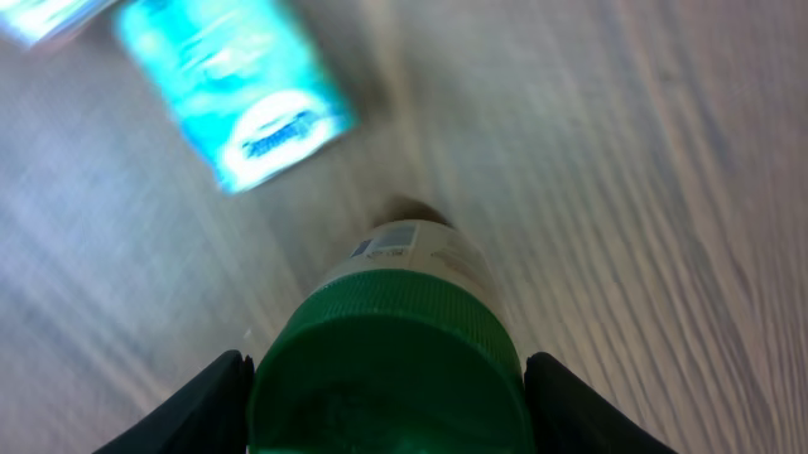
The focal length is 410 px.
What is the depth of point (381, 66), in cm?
16.5
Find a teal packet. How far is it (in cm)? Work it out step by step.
Pixel: (225, 54)
Edges: (172, 111), (297, 26)
Span in pixels = sqrt((297 - 172)**2 + (111 - 26)**2) = 151 px
Real span ~ 5.3 cm
Depth = focal length * real span / span in pixels = 410 * 5.3 / 151 = 14.4 cm
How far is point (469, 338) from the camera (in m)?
0.08
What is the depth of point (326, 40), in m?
0.16
